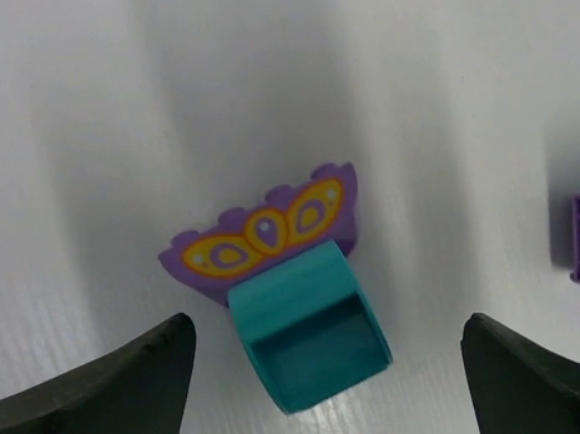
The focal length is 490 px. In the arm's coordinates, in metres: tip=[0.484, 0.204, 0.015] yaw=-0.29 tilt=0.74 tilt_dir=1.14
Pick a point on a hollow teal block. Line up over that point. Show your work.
Hollow teal block: at (304, 318)
Going straight down, the gripper lands at: (327, 331)
Error right in the picture: about -0.009 m
Error up in the picture: about 0.009 m
Picture right, in the arm's axes = (cos(yaw), sin(yaw)) = (cos(-0.29), sin(-0.29)) = (0.958, -0.286)
Picture up, in the arm's axes = (-sin(yaw), cos(yaw)) = (0.286, 0.958)
Move = error right * picture right + error up * picture up = -0.009 * (0.958, -0.286) + 0.009 * (0.286, 0.958) = (-0.006, 0.011) m
Goal = tip + move = (0.484, 0.204) + (-0.006, 0.011) = (0.478, 0.215) m
Length of the move = sqrt((-0.006)^2 + 0.011^2) = 0.013 m
Lined up before the move (within 0.02 m)? 0.013 < 0.02, so yes
